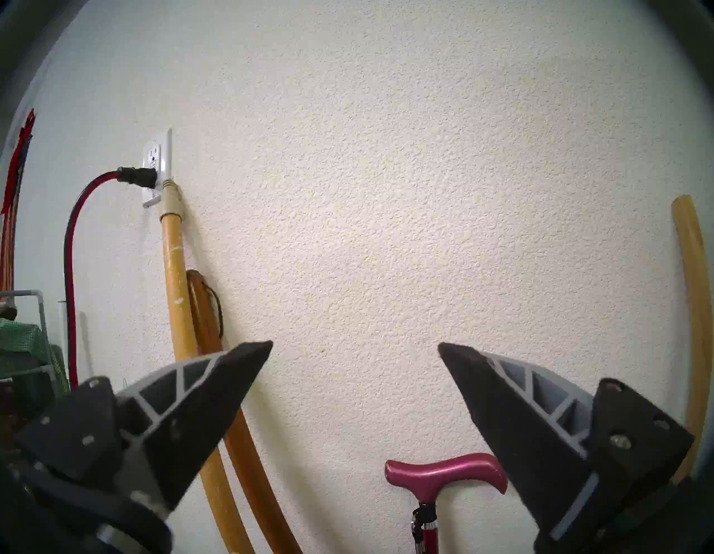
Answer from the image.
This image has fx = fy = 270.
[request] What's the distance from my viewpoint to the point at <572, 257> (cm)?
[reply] 22.5
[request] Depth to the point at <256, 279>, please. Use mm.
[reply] 323
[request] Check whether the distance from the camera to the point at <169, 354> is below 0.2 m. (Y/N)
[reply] N
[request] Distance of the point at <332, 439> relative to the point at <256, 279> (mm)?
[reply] 206
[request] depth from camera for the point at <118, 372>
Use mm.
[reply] 421
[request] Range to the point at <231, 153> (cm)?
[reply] 33.6
